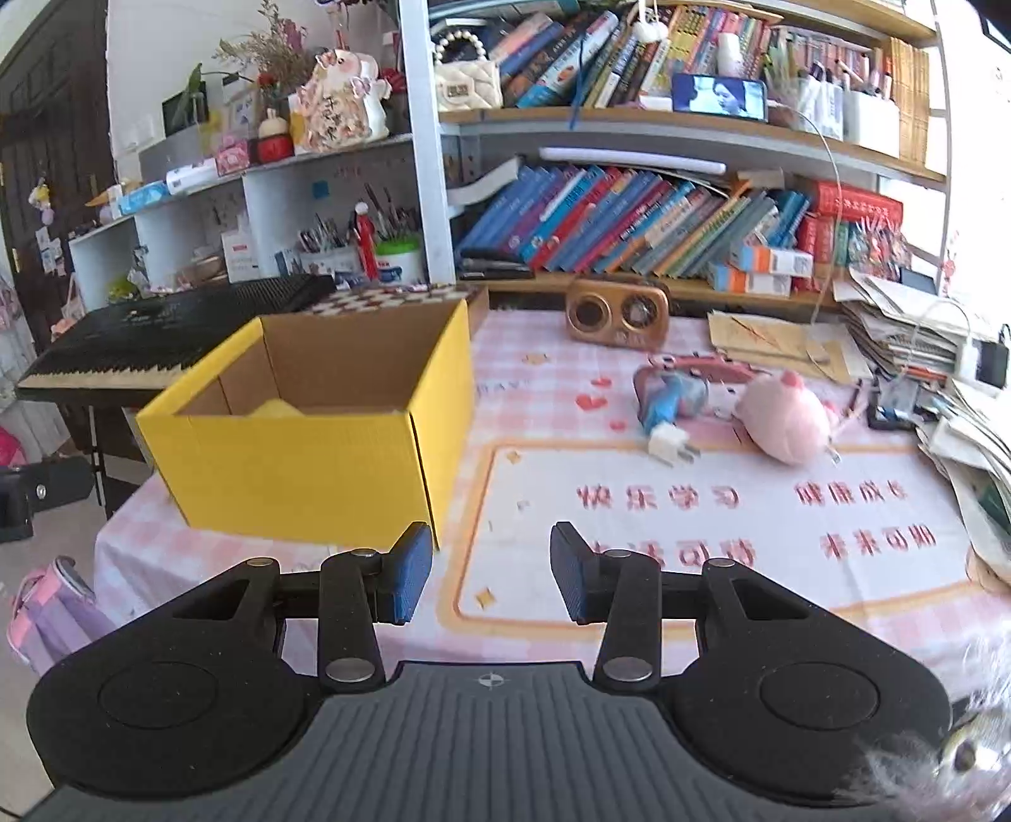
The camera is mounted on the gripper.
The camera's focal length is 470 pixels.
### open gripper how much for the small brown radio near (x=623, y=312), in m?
about 0.090 m

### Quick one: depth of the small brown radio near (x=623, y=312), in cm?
about 58.6 cm

